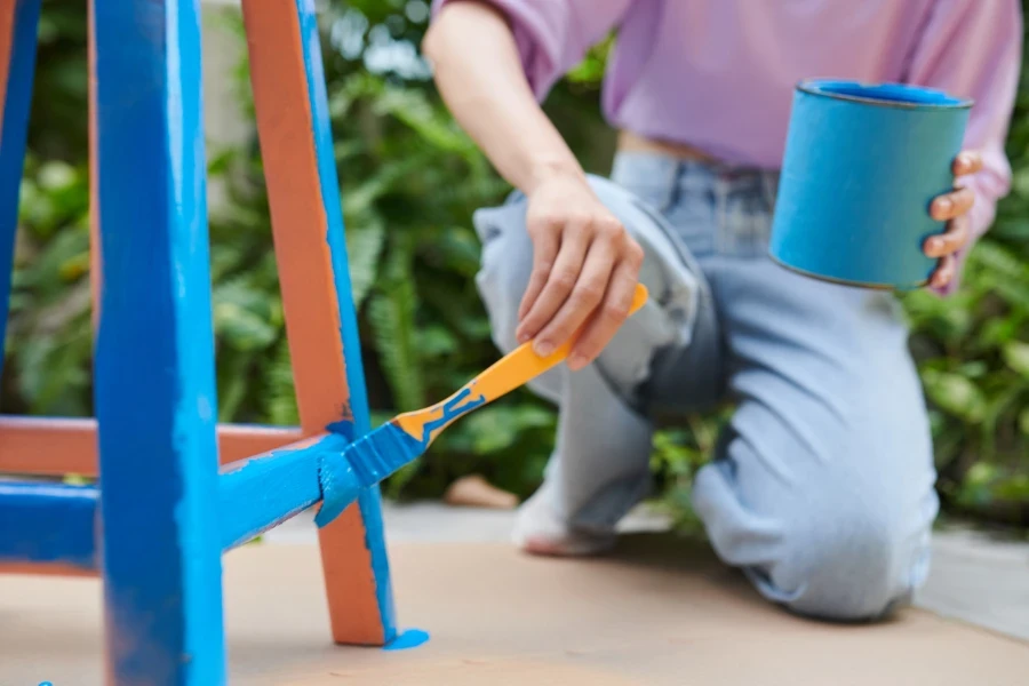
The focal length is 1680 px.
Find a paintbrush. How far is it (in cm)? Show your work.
Pixel: (432, 423)
Edge pixels: (316, 519), (645, 288)
Size in pixels = sqrt((645 - 316)^2 + (519 - 288)^2) = 402 px
Real size: about 22.8 cm
Distance from the camera = focal length * real size / size in pixels = 1680 * 22.8 / 402 = 95.3 cm
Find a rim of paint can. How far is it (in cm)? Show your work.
Pixel: (884, 95)
Edge pixels: (797, 86), (973, 102)
Size in pixels = sqrt((973 - 797)^2 + (102 - 86)^2) = 177 px
Real size: about 11.5 cm
Distance from the camera = focal length * real size / size in pixels = 1680 * 11.5 / 177 = 109.2 cm
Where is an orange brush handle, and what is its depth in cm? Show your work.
Pixel: (494, 382)
Edge pixels: (405, 432), (645, 297)
Size in pixels = sqrt((645 - 405)^2 + (432 - 297)^2) = 275 px
Real size: about 15.5 cm
Distance from the camera = focal length * real size / size in pixels = 1680 * 15.5 / 275 = 94.7 cm
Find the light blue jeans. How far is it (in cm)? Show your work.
Pixel: (784, 383)
Edge pixels: (520, 198), (918, 582)
Size in pixels = sqrt((918 - 520)^2 + (582 - 198)^2) = 553 px
Real size: about 41.2 cm
Distance from the camera = focal length * real size / size in pixels = 1680 * 41.2 / 553 = 125.2 cm
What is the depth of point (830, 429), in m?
1.204
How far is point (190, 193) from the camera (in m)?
0.784
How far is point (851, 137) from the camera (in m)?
1.026
